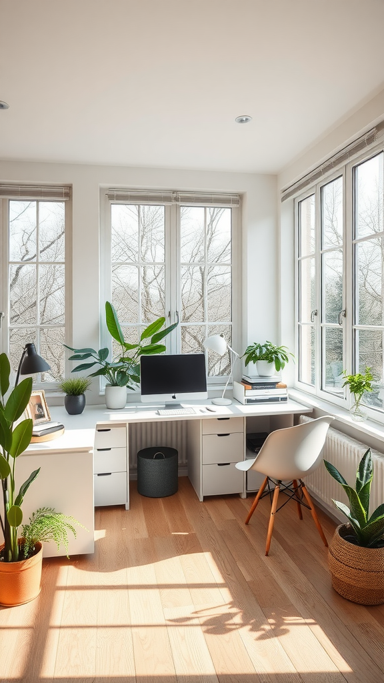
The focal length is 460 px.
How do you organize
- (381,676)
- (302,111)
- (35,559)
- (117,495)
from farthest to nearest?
1. (117,495)
2. (302,111)
3. (35,559)
4. (381,676)

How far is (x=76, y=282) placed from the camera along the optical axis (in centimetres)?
379

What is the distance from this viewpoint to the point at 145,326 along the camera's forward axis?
159 inches

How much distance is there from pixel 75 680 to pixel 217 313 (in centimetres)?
297

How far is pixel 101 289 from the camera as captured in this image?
3.96 meters

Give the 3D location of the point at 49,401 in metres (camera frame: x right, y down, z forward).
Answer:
(-1.19, 0.50, 3.80)

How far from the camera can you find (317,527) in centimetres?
278

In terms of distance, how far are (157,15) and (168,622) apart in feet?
8.80

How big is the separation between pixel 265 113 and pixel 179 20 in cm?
105

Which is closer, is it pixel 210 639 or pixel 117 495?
pixel 210 639

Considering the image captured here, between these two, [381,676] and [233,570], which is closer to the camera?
[381,676]

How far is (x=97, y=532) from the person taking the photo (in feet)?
9.96

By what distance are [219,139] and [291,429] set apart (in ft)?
6.91

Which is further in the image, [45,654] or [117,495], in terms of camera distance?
[117,495]

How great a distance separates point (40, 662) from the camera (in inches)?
73.3

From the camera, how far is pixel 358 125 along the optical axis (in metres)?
2.81

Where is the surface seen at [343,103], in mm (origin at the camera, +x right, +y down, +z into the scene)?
(905, -1421, 2727)

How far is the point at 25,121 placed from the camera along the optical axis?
298 centimetres

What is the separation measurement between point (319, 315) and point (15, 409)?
2.37 metres

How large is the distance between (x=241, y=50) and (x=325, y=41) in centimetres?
38

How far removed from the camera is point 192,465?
384 centimetres

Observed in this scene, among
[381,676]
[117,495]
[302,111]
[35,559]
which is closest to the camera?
[381,676]

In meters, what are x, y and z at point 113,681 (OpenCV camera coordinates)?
(-0.30, 1.30, 1.75)
